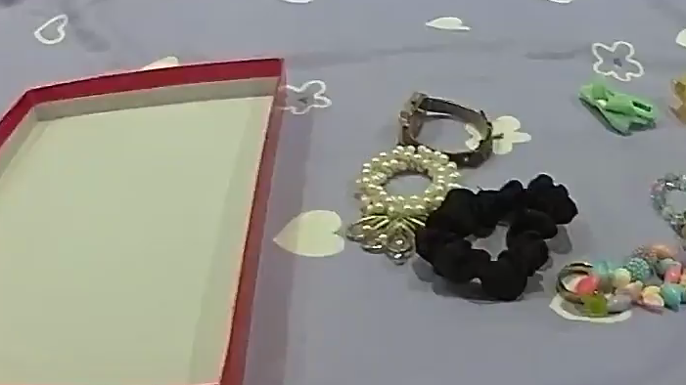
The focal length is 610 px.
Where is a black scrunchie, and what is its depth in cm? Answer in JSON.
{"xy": [535, 211], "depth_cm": 27.9}
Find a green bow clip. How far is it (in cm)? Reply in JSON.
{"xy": [628, 114], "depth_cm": 36.8}
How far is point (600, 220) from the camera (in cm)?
31.0
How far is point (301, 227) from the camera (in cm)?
31.6
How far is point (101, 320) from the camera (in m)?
0.27
